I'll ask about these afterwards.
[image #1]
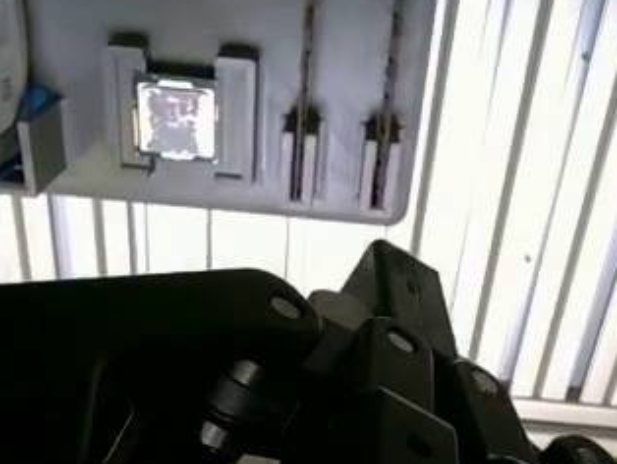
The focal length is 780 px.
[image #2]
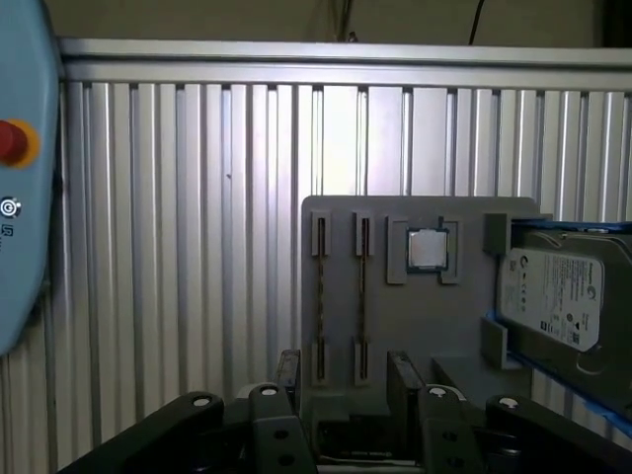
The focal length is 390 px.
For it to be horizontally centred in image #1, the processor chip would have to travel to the right.
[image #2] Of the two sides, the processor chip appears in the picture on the right.
